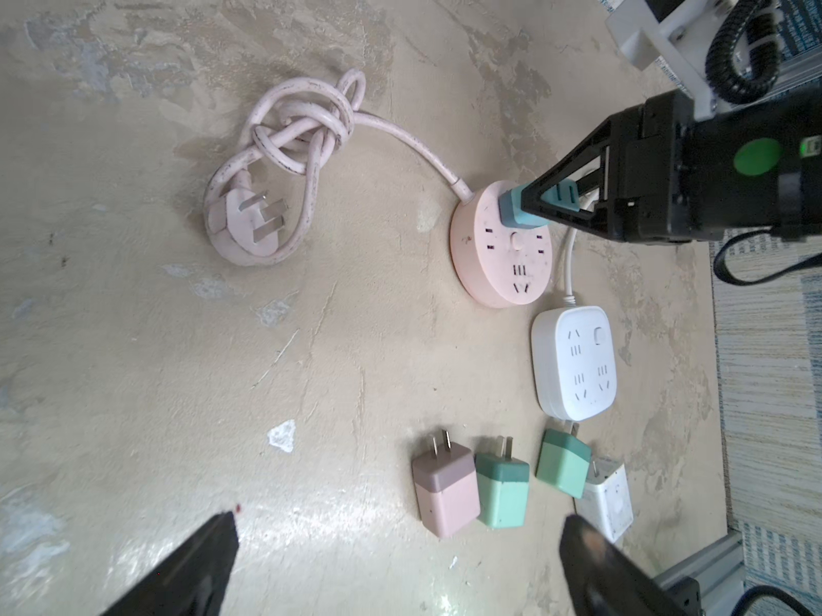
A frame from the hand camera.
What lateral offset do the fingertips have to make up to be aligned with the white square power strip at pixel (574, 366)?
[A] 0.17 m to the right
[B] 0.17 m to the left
A
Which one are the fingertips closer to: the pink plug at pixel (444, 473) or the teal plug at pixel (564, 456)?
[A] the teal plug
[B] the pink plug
B
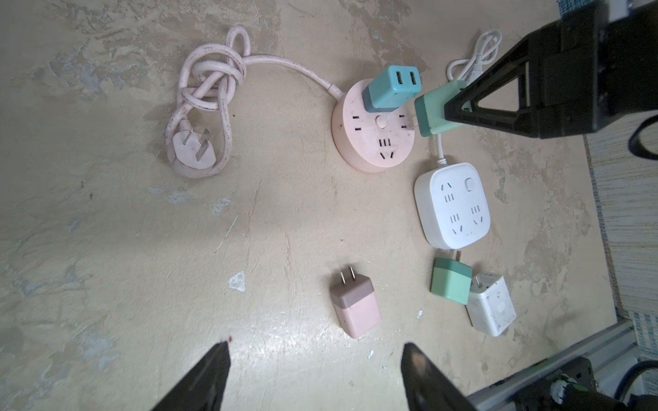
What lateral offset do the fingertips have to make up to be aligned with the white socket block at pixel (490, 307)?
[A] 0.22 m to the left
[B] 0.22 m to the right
B
